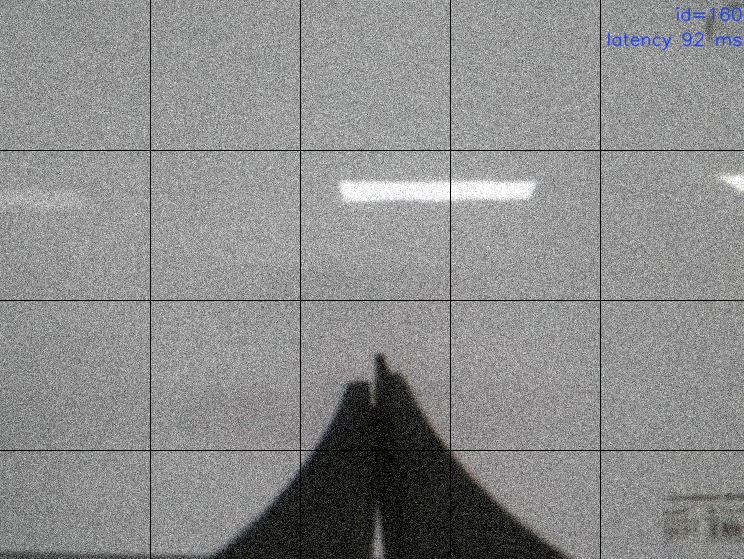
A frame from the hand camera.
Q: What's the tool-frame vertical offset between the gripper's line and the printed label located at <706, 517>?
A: Offset is 0.164 metres down.
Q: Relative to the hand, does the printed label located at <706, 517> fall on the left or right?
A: For the printed label located at <706, 517>, it's right.
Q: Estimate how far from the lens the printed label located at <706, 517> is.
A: The depth is 0.310 metres.
